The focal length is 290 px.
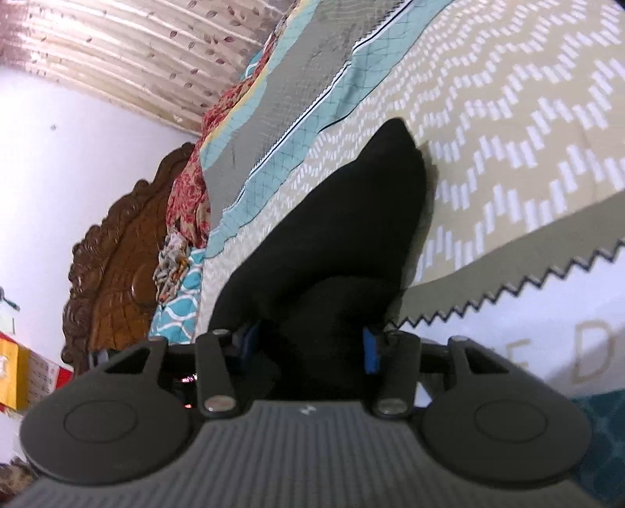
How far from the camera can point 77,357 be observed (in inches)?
27.62

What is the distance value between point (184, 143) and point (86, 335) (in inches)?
41.13

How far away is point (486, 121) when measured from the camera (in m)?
0.139

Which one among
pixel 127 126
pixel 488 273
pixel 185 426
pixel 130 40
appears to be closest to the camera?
pixel 185 426

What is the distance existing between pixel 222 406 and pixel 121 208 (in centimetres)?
123.9

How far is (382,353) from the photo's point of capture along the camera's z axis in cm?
8.3

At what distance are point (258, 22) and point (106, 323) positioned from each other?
1.292 m

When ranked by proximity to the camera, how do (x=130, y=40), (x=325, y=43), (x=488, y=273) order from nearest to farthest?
(x=488, y=273) < (x=325, y=43) < (x=130, y=40)

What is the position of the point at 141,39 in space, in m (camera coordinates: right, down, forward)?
(-0.779, -0.999, 0.936)

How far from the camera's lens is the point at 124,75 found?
1.073 m

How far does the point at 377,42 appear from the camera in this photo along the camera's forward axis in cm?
32.7

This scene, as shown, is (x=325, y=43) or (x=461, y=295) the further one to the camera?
(x=325, y=43)

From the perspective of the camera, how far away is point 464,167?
0.488 feet

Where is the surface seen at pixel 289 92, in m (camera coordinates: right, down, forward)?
(-0.036, -0.337, 0.553)

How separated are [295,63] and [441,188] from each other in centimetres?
53.4

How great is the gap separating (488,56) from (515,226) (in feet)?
0.461

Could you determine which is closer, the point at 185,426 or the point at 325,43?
the point at 185,426

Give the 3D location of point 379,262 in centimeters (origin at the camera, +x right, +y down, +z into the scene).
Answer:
(3.7, 0.6, 14.3)

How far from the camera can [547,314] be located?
0.082m

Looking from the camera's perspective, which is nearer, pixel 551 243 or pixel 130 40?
pixel 551 243

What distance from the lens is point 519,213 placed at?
108 mm

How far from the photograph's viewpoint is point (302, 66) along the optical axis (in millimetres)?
508

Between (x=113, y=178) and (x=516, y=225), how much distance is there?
1406 mm
